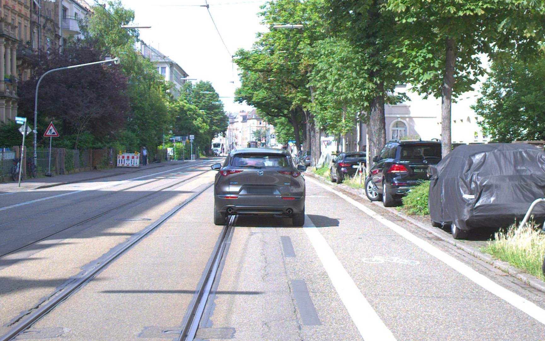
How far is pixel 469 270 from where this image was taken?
1448 cm

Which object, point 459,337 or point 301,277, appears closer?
point 459,337

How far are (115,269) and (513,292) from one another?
4.86 meters

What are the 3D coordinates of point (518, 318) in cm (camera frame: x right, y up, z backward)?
(236, -141, -1040)

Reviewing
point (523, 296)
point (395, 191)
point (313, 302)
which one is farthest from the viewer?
point (395, 191)

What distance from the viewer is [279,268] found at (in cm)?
1384

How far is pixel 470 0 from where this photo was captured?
23338 millimetres

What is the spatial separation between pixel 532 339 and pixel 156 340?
10.5 ft

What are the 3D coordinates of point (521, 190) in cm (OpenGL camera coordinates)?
(419, -33, -1824)

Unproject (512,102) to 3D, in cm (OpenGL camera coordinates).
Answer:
(996, 282, -4492)

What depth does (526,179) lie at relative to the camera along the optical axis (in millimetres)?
18342

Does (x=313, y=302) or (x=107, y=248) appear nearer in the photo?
(x=313, y=302)

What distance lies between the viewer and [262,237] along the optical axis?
18.3 metres

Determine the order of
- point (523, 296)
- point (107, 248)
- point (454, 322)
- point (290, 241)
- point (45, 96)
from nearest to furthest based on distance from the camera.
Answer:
point (454, 322) → point (523, 296) → point (107, 248) → point (290, 241) → point (45, 96)

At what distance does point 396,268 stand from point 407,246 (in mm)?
3195

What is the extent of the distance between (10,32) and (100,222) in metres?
47.3

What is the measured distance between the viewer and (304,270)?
13648mm

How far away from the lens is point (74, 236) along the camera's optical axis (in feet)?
60.2

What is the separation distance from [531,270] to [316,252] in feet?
11.0

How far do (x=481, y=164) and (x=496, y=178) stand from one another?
388mm

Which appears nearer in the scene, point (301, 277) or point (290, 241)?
point (301, 277)

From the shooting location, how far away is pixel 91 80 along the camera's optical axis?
7223cm

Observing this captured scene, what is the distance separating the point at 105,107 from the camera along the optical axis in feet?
234
